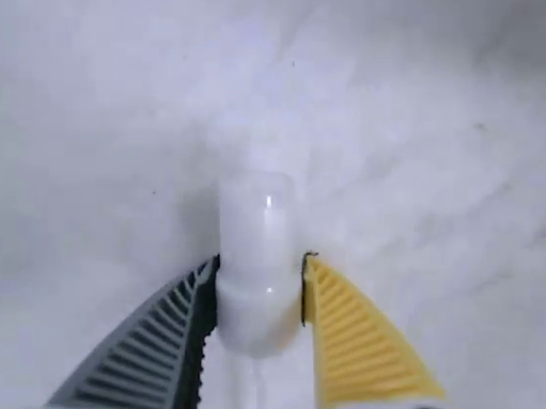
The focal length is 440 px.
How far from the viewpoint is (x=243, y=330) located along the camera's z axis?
11.4cm

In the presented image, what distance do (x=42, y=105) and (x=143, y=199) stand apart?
3.6cm

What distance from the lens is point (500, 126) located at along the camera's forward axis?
0.124 m

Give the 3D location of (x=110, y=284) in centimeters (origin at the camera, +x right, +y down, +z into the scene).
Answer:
(-4.9, 2.4, 13.0)

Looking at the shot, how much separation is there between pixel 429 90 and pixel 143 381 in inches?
3.97

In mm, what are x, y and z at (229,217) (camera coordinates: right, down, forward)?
(-11, 3, 111)

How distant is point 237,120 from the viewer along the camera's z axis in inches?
4.72

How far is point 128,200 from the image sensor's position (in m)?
0.124

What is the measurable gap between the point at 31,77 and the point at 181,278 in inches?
2.60

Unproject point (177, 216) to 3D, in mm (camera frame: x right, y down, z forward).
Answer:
(-27, 4, 126)

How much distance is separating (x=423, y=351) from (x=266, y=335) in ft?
0.190

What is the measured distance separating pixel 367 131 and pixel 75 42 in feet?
0.265

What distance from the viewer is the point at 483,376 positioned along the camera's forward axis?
0.474 ft

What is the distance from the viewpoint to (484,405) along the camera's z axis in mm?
147

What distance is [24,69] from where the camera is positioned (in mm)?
114

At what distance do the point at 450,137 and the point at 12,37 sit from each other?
0.120 m

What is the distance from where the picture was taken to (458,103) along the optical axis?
0.400 feet

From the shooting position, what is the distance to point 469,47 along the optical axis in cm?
11.9
